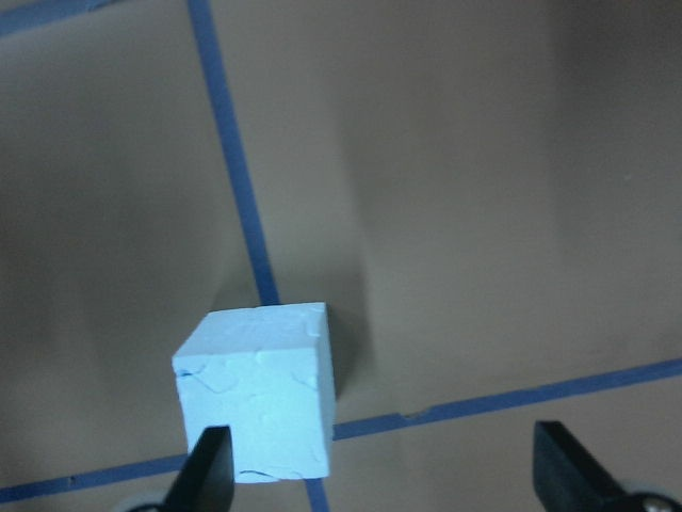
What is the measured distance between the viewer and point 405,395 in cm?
26.8

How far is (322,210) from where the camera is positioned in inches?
9.65

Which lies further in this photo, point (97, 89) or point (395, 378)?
point (395, 378)

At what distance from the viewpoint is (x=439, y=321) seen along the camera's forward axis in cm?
25.7

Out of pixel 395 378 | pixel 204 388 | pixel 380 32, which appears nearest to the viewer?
pixel 204 388

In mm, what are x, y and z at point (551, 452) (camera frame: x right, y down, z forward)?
(56, 52, 132)

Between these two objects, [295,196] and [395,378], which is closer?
[295,196]

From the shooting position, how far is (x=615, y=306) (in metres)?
0.253

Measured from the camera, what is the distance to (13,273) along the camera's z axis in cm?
25.7

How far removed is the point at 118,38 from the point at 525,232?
21.4 cm

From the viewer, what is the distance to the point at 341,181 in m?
0.241

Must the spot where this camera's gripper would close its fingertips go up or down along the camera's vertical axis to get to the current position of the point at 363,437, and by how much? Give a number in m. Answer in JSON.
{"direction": "down", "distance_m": 0.043}

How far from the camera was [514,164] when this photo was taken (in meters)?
0.237

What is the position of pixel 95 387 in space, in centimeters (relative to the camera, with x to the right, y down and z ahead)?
(-13.6, 7.2, 27.2)

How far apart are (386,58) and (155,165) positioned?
0.122 meters

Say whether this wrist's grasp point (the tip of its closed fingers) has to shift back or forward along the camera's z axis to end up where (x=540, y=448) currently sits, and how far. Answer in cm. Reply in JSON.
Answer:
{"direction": "back", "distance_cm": 2.0}

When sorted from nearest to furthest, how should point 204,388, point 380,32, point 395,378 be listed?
1. point 204,388
2. point 380,32
3. point 395,378

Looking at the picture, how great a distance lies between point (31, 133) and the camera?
240 mm

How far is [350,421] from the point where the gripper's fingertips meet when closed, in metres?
0.117

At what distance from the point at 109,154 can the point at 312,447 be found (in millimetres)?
168

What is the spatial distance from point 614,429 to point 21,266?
12.88 inches

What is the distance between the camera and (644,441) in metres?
0.271

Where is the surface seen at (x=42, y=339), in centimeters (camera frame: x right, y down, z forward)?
(-16.2, 4.5, 26.6)

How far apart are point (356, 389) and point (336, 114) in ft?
0.470

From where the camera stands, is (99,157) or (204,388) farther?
(99,157)

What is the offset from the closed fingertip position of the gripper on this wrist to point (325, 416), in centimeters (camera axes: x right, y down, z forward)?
(-2.0, 1.3, 5.9)

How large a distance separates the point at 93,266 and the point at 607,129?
0.262 metres
